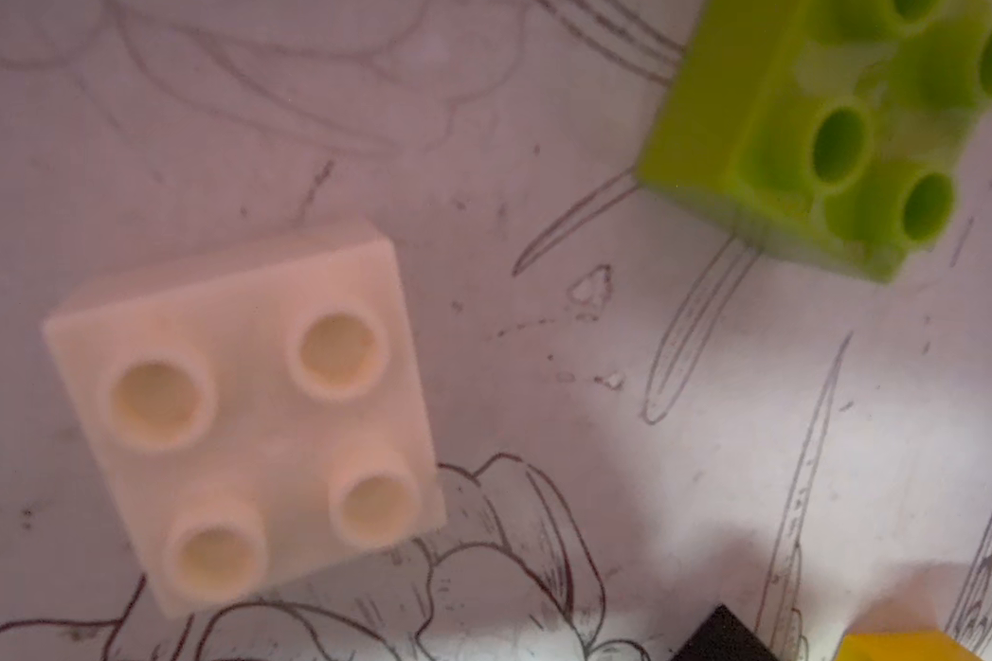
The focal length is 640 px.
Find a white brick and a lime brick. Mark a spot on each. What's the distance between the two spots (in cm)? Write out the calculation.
White brick: at (243, 420), depth ≈ 6.1 cm
Lime brick: at (831, 73), depth ≈ 7.0 cm
Gap in the image plane ≈ 7.0 cm
Depth gap = 7.0 − 6.1 = 0.9 cm
Distance = √(gap in the image plane² + depth gap²) = √(7.0² + 0.9²) = 7.1 cm
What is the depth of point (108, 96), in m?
0.066
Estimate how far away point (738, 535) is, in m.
0.118
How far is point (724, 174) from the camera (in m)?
0.071
